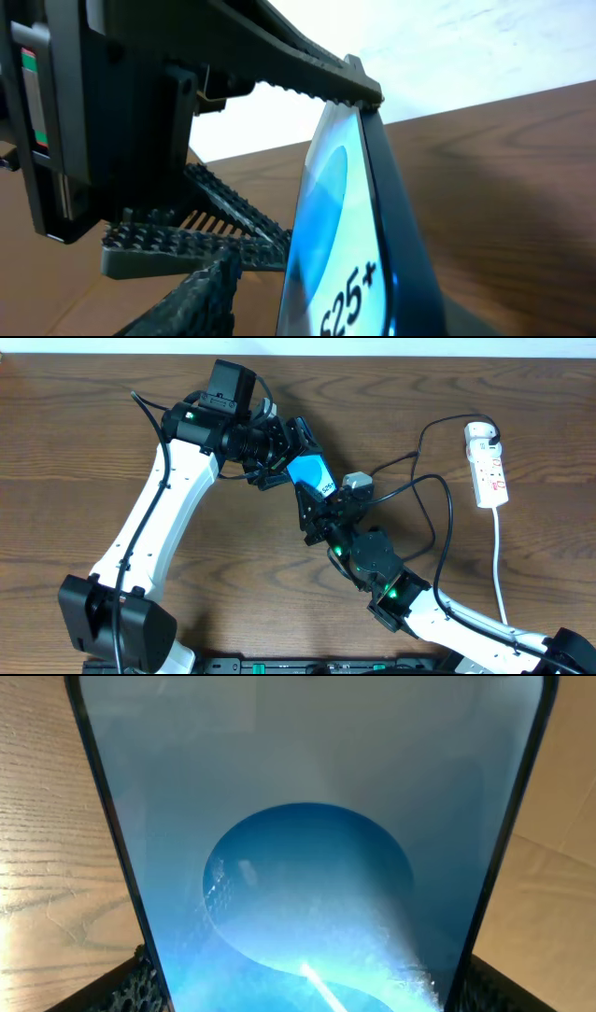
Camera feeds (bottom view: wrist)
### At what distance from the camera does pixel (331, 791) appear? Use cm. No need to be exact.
6

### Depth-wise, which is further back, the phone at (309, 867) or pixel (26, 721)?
pixel (26, 721)

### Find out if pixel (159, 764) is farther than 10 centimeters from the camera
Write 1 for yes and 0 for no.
0

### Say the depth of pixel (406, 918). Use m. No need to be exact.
0.08

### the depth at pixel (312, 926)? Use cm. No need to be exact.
8

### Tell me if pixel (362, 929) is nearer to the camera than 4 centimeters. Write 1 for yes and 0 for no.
0

